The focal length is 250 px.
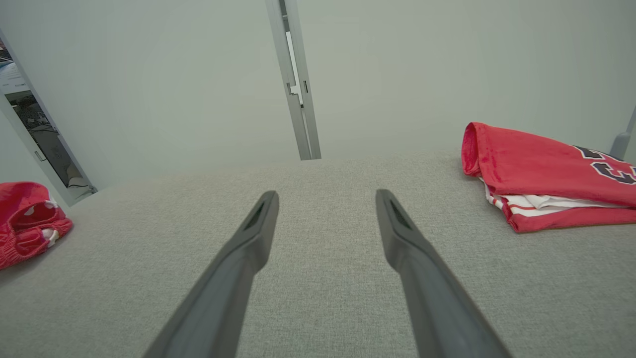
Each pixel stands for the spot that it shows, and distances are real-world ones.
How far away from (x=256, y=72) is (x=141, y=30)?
393mm

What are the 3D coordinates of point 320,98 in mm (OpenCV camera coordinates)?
(12, -251, 778)

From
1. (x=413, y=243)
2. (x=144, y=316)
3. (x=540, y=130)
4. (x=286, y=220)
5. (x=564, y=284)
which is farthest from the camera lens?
(x=540, y=130)

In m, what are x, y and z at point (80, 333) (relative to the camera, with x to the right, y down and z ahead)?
(-0.253, 0.167, 0.247)

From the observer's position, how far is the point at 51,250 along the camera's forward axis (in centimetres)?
38.4

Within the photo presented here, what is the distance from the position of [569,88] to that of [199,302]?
1.000 meters

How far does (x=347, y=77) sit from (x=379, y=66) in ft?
0.325

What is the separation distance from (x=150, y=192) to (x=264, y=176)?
254 mm

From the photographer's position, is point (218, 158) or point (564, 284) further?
point (218, 158)

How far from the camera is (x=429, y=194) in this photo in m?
0.345

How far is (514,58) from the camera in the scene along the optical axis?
652 millimetres

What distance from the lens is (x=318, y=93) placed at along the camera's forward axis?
2.532 feet

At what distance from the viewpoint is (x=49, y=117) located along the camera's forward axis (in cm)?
95.8

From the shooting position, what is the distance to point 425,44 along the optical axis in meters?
0.670

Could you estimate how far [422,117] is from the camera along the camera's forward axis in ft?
2.493

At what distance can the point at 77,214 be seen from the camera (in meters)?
0.495

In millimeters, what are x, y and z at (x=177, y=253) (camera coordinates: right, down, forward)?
(-183, 100, 320)

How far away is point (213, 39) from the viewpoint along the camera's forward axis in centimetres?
74.3

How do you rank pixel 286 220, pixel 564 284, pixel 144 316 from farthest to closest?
pixel 286 220
pixel 144 316
pixel 564 284

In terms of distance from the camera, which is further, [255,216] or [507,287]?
[507,287]

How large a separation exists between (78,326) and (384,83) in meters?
0.800

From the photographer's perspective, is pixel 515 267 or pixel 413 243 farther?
pixel 515 267

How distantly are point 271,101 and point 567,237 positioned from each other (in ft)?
2.501
